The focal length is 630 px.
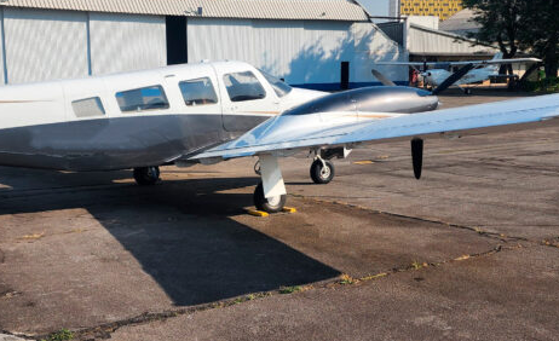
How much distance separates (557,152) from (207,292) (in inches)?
637

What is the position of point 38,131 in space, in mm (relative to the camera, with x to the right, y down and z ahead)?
(-4295, -701, 10795)

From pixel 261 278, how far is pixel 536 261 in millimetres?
3802

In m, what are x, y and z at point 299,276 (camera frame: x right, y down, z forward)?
(0.25, 1.39, 8.30)

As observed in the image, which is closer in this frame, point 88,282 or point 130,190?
point 88,282

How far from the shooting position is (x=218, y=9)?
4421cm

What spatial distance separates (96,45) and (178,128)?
98.4 feet

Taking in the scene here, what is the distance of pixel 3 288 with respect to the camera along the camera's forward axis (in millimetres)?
7607

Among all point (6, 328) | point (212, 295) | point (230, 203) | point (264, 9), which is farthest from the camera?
point (264, 9)

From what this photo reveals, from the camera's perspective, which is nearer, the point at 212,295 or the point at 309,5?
the point at 212,295

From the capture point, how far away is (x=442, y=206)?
41.7ft

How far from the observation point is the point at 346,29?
2040 inches

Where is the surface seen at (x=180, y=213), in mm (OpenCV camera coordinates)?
(-1939, 840, 12154)

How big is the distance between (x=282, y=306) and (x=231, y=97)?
6.37 metres

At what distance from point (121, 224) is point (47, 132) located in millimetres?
2117

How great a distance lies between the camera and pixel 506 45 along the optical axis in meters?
62.6

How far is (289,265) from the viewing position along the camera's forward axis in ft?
28.9

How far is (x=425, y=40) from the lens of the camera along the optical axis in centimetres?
7503

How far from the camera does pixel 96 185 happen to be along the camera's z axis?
15535 mm

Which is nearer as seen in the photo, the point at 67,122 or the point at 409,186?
the point at 67,122

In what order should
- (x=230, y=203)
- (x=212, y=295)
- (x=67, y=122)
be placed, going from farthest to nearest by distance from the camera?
1. (x=230, y=203)
2. (x=67, y=122)
3. (x=212, y=295)

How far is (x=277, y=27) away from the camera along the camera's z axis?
47856 mm

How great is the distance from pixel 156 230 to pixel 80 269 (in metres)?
2.36
